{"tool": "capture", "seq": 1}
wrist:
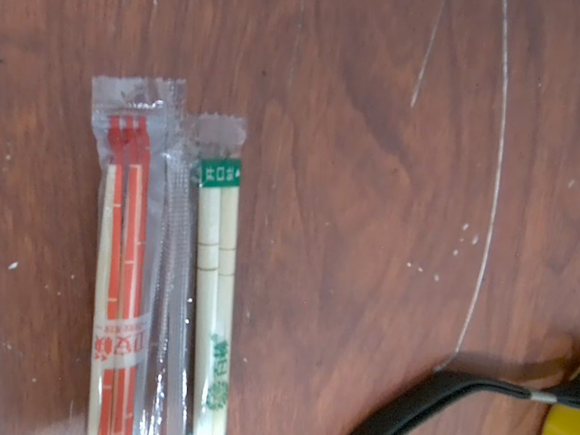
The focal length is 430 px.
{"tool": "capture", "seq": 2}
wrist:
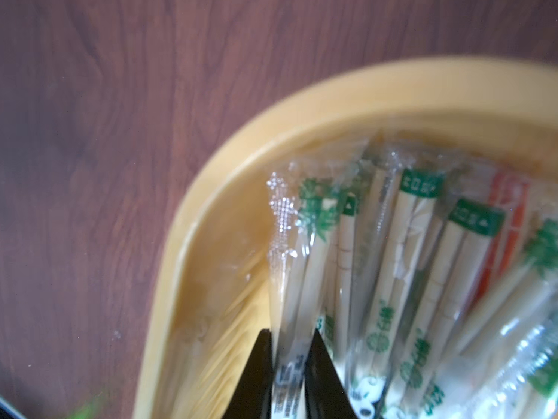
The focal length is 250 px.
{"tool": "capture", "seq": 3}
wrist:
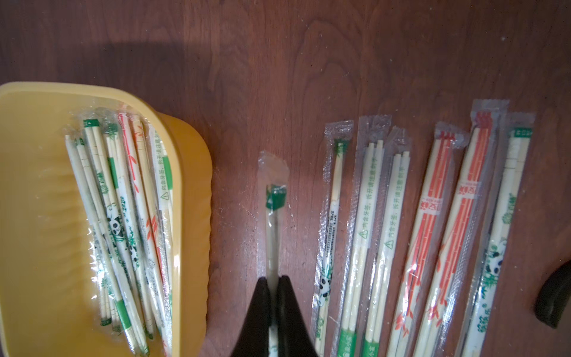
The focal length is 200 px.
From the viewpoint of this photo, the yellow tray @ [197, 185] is 140 millimeters away.
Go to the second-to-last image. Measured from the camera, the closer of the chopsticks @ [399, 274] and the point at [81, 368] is the chopsticks @ [399, 274].
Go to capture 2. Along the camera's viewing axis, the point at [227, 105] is 106 millimeters out.
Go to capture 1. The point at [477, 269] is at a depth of 158 millimeters.
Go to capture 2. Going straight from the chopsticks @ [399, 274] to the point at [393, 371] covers 31 millimeters.
